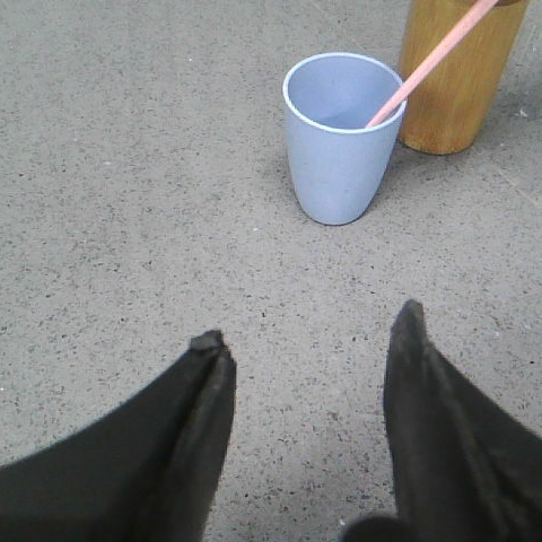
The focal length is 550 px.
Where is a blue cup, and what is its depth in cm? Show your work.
Location: (335, 90)
Edge pixels: (341, 52), (351, 221)
Size in the image = √((351 - 341)² + (221 - 52)²) = 169 px
Physical size ≈ 11.9 cm
Distance from the camera = focal length · physical size / size in the image = 550 · 11.9 / 169 = 38.7 cm
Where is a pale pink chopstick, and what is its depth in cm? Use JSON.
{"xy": [408, 89], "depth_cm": 33.7}
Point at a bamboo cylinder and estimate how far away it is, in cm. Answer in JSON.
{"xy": [448, 106], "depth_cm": 43.2}
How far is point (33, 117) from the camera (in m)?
0.474
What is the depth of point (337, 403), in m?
0.337
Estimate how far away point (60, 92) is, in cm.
49.6
